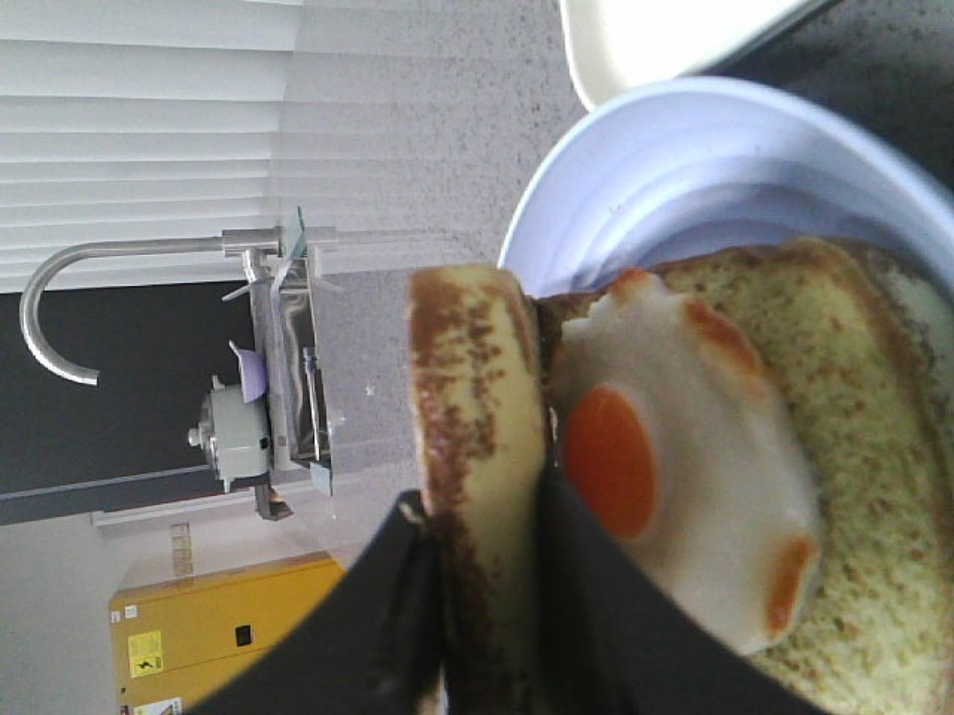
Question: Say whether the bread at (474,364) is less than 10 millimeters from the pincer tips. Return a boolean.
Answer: false

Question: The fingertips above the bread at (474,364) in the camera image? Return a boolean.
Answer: false

